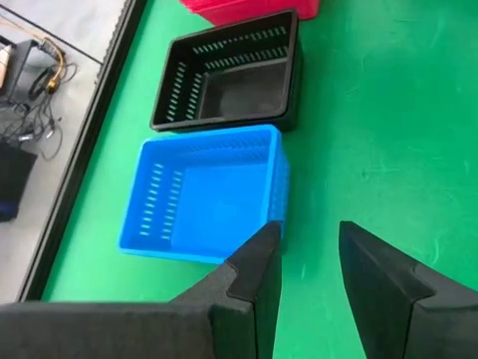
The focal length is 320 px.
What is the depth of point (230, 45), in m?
0.347
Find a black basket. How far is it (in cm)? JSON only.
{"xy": [230, 83], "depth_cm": 37.6}
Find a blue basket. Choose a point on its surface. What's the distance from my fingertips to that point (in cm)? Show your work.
Where the fingertips would meet: pixel (312, 240), depth ≈ 11.0 cm
Blue basket: pixel (210, 189), depth ≈ 34.2 cm
Ahead = object depth - fingertip depth = 34.2 - 11.0 = 23.2 cm
Right of the fingertips ≈ -8.6 cm
Down from the fingertips ≈ -1.2 cm
Total distance = sqrt(ahead^2 + right^2 + down^2) = sqrt(23.2^2 + (-8.6)^2 + (-1.2)^2) = 24.8 cm
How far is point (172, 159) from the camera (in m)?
0.337
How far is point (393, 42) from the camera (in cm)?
31.3
